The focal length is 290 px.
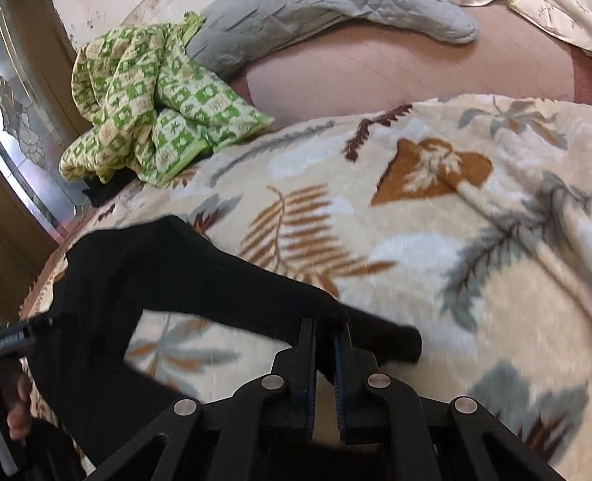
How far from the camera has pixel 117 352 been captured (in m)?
0.249

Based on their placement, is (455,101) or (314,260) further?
(455,101)

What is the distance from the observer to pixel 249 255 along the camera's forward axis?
0.928 ft

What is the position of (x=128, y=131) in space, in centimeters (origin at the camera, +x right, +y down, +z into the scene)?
(-35.5, -22.9, 48.9)

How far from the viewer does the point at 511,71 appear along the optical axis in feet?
0.961

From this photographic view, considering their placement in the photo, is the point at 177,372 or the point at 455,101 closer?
the point at 177,372

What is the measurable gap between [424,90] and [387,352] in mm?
429

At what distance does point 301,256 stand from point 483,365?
0.173 metres

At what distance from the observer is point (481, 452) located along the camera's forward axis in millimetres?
42

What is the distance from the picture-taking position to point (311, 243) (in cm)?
26.0

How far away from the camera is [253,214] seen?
13.07 inches

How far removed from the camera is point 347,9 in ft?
1.096

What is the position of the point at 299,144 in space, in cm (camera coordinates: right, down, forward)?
(0.3, -14.8, 42.1)

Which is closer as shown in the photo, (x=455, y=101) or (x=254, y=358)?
(x=254, y=358)

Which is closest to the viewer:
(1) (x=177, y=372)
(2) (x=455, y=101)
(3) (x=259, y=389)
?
(3) (x=259, y=389)

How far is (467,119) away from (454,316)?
0.269 meters

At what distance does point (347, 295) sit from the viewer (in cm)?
20.6

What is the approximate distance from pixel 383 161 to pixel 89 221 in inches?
30.52

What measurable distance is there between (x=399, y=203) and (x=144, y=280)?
278mm

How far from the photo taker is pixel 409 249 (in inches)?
8.41

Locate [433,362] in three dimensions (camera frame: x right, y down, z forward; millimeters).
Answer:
(82, 73, 146)

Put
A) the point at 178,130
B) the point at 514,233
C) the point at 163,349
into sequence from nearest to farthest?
the point at 514,233, the point at 163,349, the point at 178,130

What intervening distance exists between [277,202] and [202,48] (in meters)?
0.429
